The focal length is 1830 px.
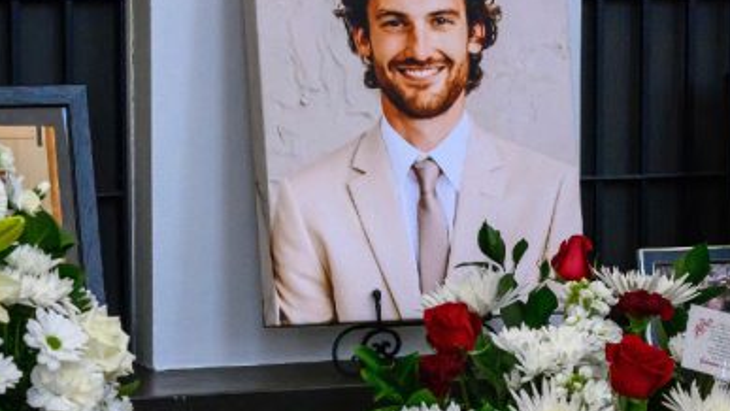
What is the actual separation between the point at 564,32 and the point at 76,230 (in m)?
1.03

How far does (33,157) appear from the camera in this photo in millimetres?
3198

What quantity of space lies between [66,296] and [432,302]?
62 cm

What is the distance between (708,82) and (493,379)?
57.6 inches

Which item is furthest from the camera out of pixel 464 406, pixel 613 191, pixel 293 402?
pixel 613 191

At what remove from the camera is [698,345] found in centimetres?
257

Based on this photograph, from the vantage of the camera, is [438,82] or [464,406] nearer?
[464,406]

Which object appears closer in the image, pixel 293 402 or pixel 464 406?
pixel 464 406

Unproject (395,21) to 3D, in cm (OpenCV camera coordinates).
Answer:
(6, -35, 346)

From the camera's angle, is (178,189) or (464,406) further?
(178,189)

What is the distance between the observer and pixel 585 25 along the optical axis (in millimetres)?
3751

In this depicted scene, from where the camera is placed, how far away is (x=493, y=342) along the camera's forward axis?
103 inches

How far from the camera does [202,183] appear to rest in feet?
11.3

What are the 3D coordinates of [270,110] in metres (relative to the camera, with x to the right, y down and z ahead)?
(-0.17, -0.17, 3.38)

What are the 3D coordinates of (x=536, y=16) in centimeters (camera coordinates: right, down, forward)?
(33, -37, 355)

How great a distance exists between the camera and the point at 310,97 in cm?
341

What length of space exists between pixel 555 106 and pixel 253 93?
0.59 m

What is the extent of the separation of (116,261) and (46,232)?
112cm

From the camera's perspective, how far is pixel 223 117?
136 inches

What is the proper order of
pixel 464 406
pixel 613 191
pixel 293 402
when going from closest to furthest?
pixel 464 406 → pixel 293 402 → pixel 613 191

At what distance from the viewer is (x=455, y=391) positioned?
2.68 m

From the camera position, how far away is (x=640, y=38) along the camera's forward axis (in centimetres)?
379

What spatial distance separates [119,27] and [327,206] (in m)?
0.51
